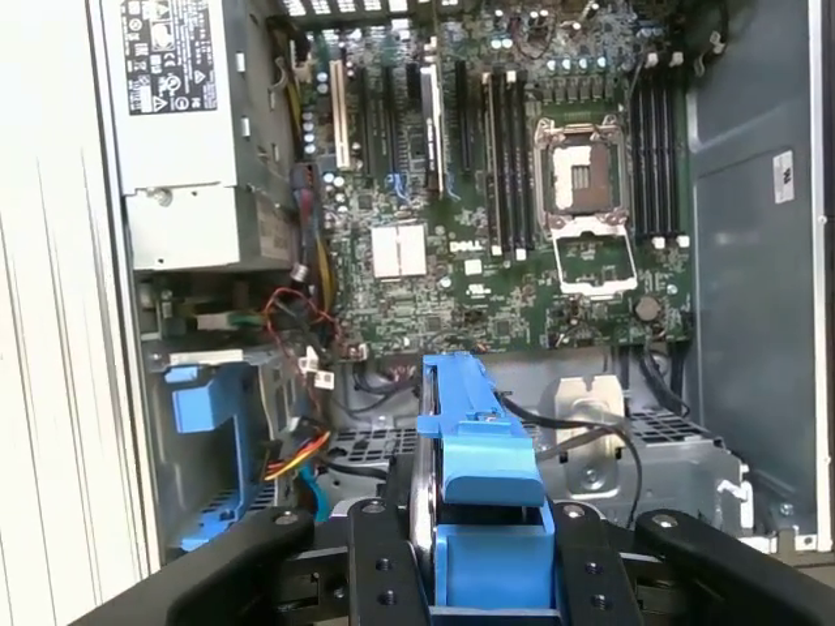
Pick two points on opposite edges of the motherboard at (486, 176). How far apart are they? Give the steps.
Real size ≈ 31.2 cm
Opposite edges: (322, 185), (687, 167)
Size in pixels = √((687 − 322)² + (185 − 167)²) = 365 px
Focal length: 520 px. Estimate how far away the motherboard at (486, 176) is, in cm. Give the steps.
Depth = focal length × real size ÷ size in pixels = 520 × 31.2 ÷ 365 = 44.4 cm
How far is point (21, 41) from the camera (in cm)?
29.0
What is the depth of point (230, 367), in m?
0.336
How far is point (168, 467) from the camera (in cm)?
33.1
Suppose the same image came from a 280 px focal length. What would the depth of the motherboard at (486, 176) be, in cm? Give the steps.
Depth = focal length × real size ÷ size in pixels = 280 × 31.2 ÷ 365 = 23.9 cm
